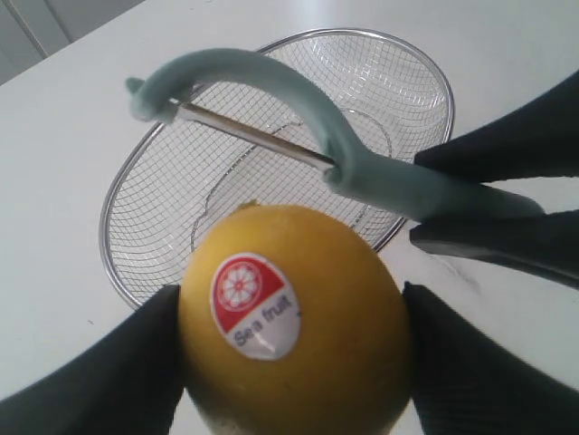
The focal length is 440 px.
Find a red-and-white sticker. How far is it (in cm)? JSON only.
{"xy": [255, 304], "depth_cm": 9.1}
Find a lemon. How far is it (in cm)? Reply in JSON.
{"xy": [289, 317], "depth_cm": 9.0}
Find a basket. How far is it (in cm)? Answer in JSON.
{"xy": [434, 82], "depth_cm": 37.8}
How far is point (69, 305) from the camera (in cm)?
36.5
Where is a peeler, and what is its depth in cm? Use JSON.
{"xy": [362, 173], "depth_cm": 11.5}
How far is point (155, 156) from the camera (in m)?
0.443
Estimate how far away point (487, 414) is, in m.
0.074
